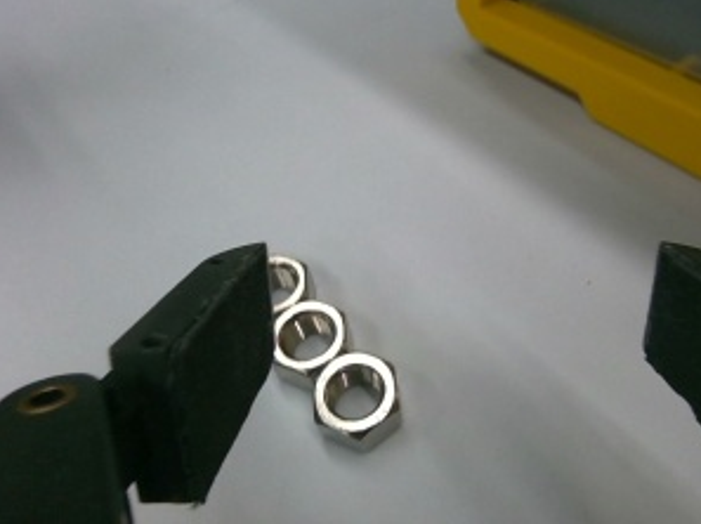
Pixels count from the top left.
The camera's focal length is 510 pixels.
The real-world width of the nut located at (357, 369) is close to 0.02 meters.
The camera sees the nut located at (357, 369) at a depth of 0.13 meters.
